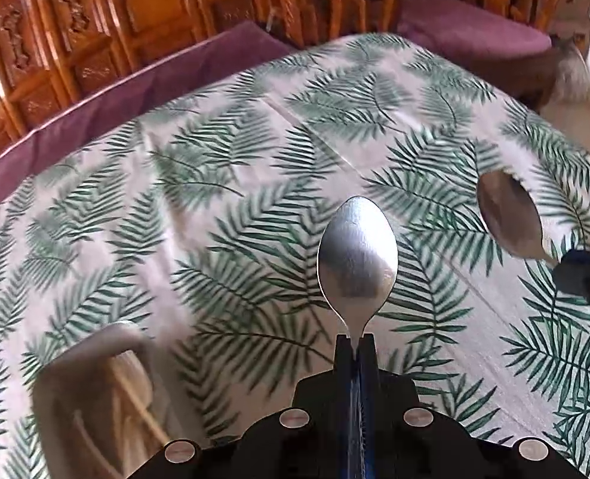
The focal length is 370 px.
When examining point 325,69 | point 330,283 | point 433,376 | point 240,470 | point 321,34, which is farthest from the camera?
point 321,34

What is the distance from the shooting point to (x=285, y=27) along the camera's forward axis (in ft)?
3.043

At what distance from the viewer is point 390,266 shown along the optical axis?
133mm

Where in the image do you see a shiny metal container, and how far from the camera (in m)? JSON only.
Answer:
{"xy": [99, 333], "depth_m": 0.246}

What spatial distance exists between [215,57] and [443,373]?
0.973 meters

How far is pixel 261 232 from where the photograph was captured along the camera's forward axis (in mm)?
351

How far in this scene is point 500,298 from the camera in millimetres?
267

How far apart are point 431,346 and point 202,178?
30.6 cm

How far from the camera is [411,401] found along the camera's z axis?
0.084 metres

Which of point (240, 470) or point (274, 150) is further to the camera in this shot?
point (274, 150)

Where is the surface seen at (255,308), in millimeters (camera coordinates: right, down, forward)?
(-34, 56, 300)

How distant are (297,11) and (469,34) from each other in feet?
1.566

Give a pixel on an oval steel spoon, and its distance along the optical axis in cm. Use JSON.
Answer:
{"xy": [356, 255], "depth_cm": 13.5}

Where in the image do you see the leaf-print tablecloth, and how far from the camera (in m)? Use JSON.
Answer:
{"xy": [236, 159], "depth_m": 0.426}

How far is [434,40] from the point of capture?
0.790 metres

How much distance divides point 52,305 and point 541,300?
48.6 cm

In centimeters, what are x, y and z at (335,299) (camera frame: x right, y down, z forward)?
(1.5, 2.2, 13.3)

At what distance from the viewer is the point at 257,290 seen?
0.311 meters

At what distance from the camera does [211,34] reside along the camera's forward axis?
1.050m

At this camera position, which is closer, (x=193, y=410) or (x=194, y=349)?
(x=193, y=410)
